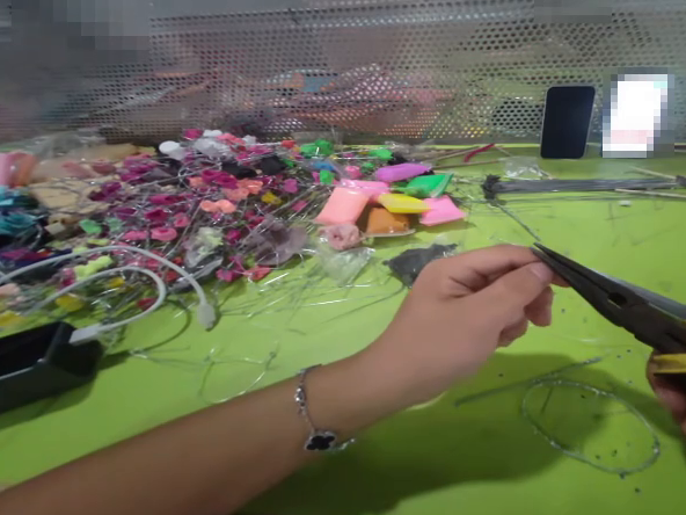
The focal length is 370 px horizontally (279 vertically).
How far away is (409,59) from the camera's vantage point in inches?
34.80

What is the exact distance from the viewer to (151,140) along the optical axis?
792mm

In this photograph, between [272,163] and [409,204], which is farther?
[272,163]

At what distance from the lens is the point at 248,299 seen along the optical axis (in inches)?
16.68

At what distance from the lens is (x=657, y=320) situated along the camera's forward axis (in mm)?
164

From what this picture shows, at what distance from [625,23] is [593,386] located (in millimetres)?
1131

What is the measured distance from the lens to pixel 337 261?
40.7 cm

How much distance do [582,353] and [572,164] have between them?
1.277 ft

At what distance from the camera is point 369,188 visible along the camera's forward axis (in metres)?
0.479

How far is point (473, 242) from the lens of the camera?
0.399 metres

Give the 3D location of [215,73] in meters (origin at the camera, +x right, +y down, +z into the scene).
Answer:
(-0.303, -0.579, 0.889)

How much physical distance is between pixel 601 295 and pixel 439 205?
11.23 inches

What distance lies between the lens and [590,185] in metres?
0.430

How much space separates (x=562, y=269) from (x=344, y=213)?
313 mm

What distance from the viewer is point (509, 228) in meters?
0.405

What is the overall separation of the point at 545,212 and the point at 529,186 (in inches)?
2.88

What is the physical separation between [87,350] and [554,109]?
0.651 m

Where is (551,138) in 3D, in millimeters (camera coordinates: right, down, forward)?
(316, -240, 479)

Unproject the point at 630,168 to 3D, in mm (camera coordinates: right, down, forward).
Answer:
(425, -170, 442)
